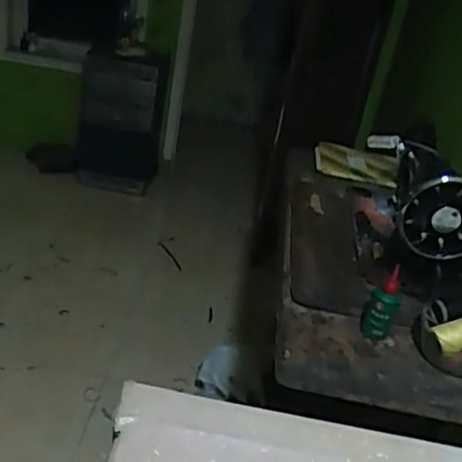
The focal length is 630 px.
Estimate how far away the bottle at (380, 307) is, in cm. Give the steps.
Edges: (398, 264), (369, 339)
True size ≈ 11.9 cm
Apparent size = √((398 − 369)² + (339 − 264)²) = 80 px
Depth = focal length × true size / apparent size = 630 × 11.9 / 80 = 93.7 cm
